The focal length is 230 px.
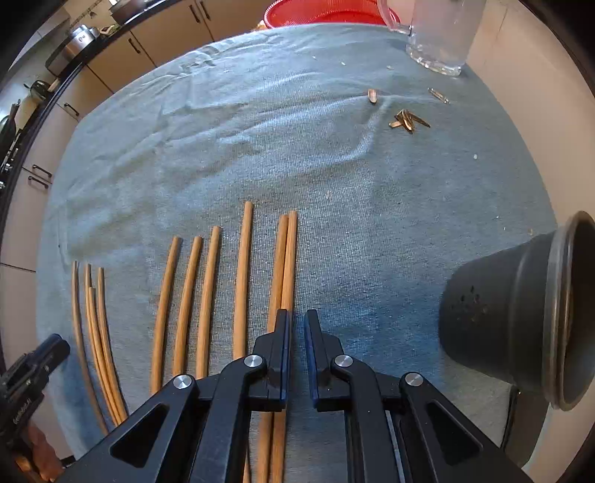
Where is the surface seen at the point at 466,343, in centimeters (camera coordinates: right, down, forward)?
(9.3, 4.6, 8.9)

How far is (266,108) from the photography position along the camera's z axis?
0.549ft

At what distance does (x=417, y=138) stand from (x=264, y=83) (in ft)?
0.50

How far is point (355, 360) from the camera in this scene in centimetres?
7.9

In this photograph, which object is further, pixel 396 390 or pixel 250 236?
pixel 250 236

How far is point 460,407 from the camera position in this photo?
10.4cm

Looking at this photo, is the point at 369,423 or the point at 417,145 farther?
the point at 417,145

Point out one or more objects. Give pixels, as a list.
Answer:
- red basin [319,14]
- clear glass jar [442,33]
- dark grey holder cup [521,316]

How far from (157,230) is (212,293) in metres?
0.07

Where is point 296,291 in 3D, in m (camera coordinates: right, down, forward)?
(0.003, 0.020, 0.137)

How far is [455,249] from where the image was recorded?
12.8 cm

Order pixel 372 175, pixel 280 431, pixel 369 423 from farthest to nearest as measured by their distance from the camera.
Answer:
pixel 372 175
pixel 280 431
pixel 369 423

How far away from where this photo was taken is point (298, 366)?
12.8 centimetres

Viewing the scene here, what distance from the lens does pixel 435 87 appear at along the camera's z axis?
0.15m

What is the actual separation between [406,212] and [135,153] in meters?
0.26

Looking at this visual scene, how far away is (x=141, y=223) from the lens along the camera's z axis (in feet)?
0.53

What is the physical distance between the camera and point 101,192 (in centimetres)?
18.0

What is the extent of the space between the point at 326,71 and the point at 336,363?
246 mm
